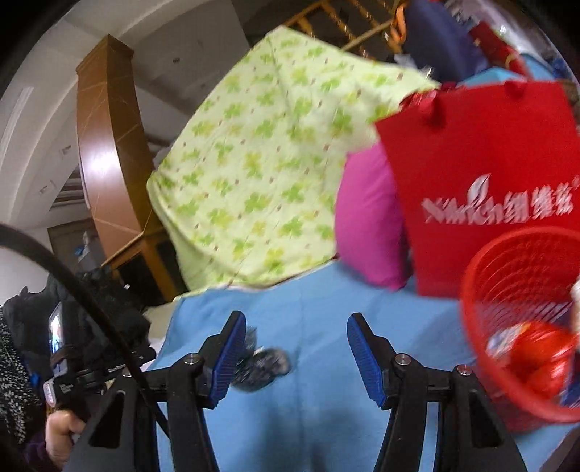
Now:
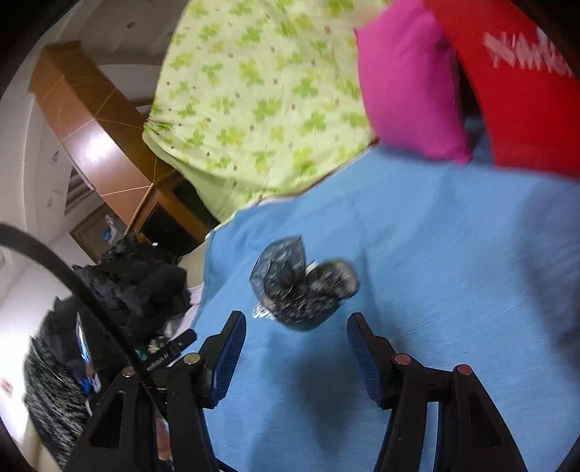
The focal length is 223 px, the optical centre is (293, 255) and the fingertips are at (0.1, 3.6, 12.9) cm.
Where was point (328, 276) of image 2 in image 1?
[269, 358]
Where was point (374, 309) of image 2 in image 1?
[296, 388]
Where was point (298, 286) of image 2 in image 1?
[247, 360]
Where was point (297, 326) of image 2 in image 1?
[241, 386]
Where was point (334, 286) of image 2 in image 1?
[272, 366]
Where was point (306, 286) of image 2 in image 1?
[252, 361]
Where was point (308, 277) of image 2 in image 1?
[255, 356]
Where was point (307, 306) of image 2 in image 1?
[251, 374]
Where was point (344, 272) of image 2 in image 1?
[281, 358]
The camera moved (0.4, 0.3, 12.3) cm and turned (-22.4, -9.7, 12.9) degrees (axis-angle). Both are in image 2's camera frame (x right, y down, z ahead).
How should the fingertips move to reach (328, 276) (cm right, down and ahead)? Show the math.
In image 1: (269, 358)
Lens distortion: too large to triangulate
Estimated depth ≈ 25.6 cm
Right of the camera = (x - centre x) · depth / focal length = (328 - 293) · 25.6 / 223 = 4.0 cm
Down from the camera = (y - centre y) · depth / focal length = (276 - 255) · 25.6 / 223 = 2.4 cm
From the fingertips = (right, down, depth) - fingertips = (4.0, 2.4, 25.6) - (0.1, 3.6, 12.9) = (3.9, -1.2, 12.7) cm
Between the fingers? no
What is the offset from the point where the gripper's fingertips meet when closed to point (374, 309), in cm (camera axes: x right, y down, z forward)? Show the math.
In image 1: (296, 388)
Lens distortion: too large to triangulate
Estimated depth ≈ 22.4 cm
Right of the camera ≈ 8.7 cm
Down from the camera ≈ 5.8 cm
From the fingertips = (right, down, depth) - fingertips = (8.7, 5.8, 22.4) - (0.1, 3.6, 12.9) = (8.6, 2.2, 9.5) cm
Between the fingers? no
